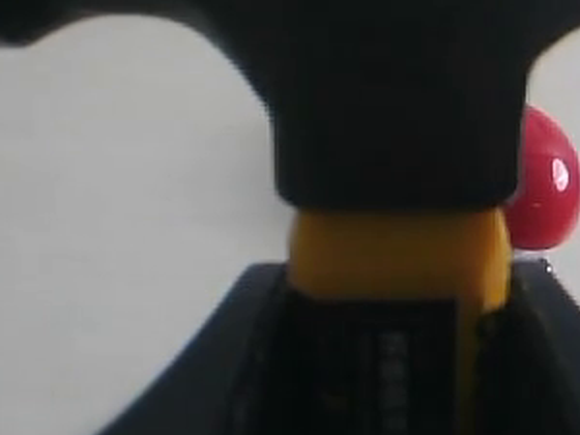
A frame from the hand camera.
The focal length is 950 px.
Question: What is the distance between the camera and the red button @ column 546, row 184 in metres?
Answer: 0.470 metres

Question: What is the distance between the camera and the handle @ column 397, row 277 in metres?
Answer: 0.097 metres

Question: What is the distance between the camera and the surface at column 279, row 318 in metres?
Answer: 0.103 metres

